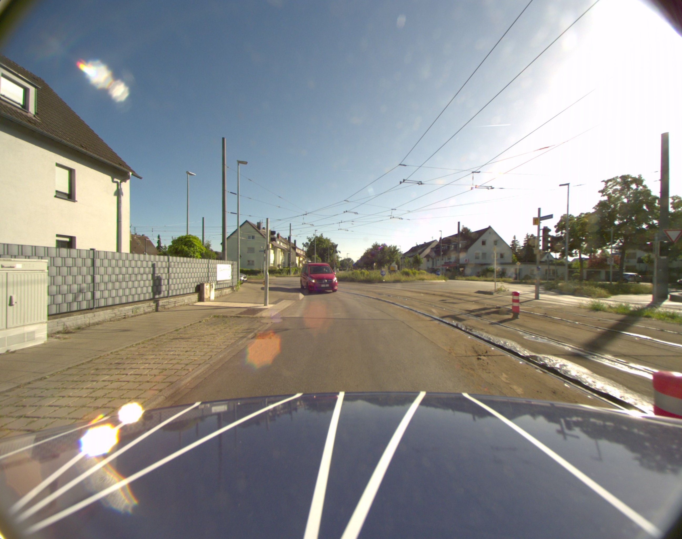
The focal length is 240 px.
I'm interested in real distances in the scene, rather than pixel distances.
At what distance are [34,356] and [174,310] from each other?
4386 millimetres

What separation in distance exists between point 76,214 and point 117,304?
7.81 m

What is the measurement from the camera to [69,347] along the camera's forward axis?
482 cm

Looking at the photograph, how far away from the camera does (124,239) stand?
13.0 meters

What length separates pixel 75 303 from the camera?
5489mm

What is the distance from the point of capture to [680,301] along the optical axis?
12609 mm

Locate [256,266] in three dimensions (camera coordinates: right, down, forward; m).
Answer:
(-18.87, -1.20, 52.80)

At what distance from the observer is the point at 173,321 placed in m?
7.19

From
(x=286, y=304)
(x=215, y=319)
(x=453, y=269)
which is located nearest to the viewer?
(x=215, y=319)

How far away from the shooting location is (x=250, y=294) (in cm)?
1362

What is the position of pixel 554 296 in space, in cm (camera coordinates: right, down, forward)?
(1285, 148, 1451)

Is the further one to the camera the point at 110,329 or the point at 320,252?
the point at 320,252

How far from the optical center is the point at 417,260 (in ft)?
179

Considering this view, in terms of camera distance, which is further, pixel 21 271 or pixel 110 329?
pixel 110 329

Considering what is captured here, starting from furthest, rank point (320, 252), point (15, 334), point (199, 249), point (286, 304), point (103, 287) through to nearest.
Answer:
point (320, 252)
point (199, 249)
point (286, 304)
point (103, 287)
point (15, 334)

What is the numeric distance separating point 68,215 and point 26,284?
357 inches

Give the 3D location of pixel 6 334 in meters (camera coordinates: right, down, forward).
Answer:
(-5.61, 1.04, 4.00)

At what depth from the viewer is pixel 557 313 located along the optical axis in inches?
340

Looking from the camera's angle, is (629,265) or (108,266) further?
(629,265)

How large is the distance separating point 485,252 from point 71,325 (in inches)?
2283

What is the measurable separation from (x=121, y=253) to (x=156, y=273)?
761 cm

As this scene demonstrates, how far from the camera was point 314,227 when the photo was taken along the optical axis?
2773cm

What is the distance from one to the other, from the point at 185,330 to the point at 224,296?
6.25 m
